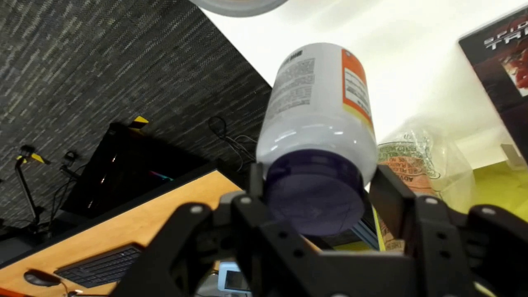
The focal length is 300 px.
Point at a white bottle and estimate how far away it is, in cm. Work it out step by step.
Position in the image: (316, 147)
Opposite edges: (263, 123), (376, 155)
Apparent size = sqrt((376 - 263)^2 + (155 - 123)^2) = 117 px
True size ≈ 5.9 cm
Depth = focal length * true size / apparent size = 300 * 5.9 / 117 = 15.1 cm
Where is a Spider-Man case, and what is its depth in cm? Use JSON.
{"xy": [493, 45], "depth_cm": 23.3}
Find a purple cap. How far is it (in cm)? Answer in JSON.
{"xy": [314, 192], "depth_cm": 13.4}
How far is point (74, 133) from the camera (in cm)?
160.4
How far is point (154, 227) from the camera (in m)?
0.685
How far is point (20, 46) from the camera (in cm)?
123.0
